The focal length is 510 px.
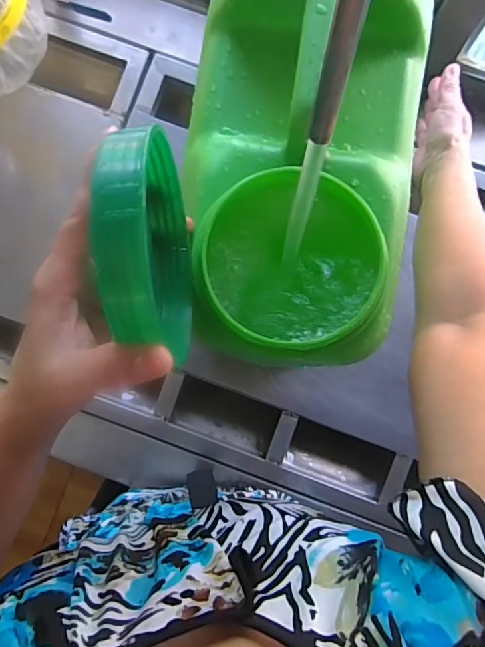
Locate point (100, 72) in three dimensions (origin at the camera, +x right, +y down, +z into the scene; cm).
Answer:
(-22.7, -39.9, 82.9)

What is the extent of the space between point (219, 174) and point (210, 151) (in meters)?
0.02

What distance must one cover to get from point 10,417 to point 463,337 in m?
0.31

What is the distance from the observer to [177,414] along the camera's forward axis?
76.4 cm

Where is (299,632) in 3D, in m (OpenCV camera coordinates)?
(0.027, 0.146, 0.233)

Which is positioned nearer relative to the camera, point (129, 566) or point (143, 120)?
point (129, 566)

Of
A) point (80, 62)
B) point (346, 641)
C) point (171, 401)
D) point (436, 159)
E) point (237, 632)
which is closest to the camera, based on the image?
point (346, 641)

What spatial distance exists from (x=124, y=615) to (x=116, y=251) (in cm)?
18.8

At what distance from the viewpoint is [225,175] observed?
13.57 inches

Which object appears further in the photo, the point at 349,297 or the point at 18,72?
the point at 18,72

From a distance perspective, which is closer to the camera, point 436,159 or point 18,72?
point 436,159

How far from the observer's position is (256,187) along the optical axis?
32.2 cm

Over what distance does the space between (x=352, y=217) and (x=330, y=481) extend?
51.3cm

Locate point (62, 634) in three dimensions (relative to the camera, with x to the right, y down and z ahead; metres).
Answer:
(-0.087, 0.151, 0.240)

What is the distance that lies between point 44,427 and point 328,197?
0.22 metres

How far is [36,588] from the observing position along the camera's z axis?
282 millimetres

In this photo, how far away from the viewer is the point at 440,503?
0.26 meters

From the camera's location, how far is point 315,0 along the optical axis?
1.037ft

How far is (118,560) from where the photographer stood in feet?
0.99

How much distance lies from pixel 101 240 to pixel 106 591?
0.633ft

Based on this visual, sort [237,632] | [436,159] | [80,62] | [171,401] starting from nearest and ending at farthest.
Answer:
[237,632] → [436,159] → [171,401] → [80,62]

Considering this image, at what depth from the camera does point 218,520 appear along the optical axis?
339mm

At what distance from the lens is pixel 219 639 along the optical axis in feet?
0.82
